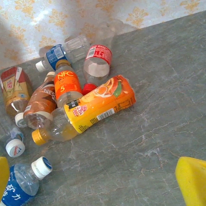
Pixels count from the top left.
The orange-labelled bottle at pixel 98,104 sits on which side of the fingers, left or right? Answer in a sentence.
Relative to the end effector, the orange-labelled bottle at pixel 98,104 falls on the right.
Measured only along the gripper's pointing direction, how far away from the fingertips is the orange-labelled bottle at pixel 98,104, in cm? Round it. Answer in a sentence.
For the fingertips to be even with the orange-labelled bottle at pixel 98,104, the arm must advance 19 cm.
